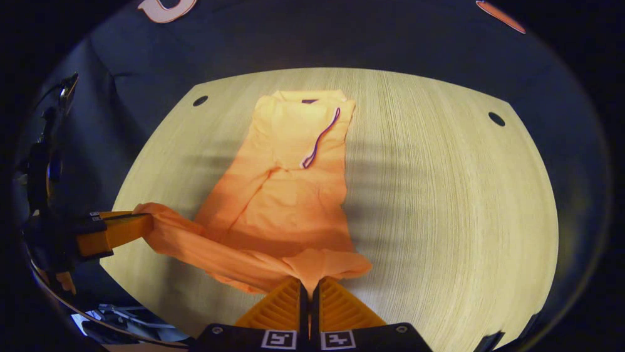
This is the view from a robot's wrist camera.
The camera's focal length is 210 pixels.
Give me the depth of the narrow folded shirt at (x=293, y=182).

~0.301 m

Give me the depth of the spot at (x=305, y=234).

~0.250 m

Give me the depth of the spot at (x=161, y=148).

~0.437 m

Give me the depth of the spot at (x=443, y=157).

~0.300 m

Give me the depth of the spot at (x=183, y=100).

~0.577 m

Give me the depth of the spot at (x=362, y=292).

~0.208 m

